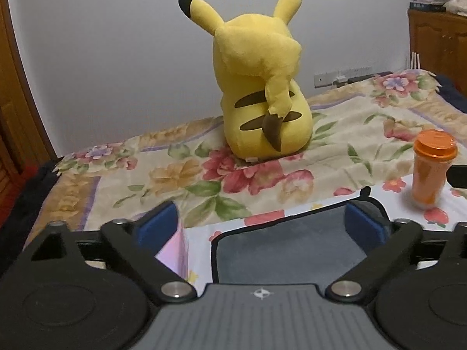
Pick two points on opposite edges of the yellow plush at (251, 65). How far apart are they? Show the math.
True size ~ 36.2 cm
Edge pixels: (244, 14), (266, 159)
Size in pixels = sqrt((266 - 244)**2 + (159 - 14)**2) = 147 px
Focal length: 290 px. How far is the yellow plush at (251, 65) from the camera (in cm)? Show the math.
Distance from the camera = focal length * true size / size in pixels = 290 * 36.2 / 147 = 71.4 cm
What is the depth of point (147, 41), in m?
1.466
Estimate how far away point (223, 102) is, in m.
0.770
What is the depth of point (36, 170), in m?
0.701
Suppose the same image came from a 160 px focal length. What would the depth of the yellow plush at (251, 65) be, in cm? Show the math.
Distance from the camera = focal length * true size / size in pixels = 160 * 36.2 / 147 = 39.4 cm
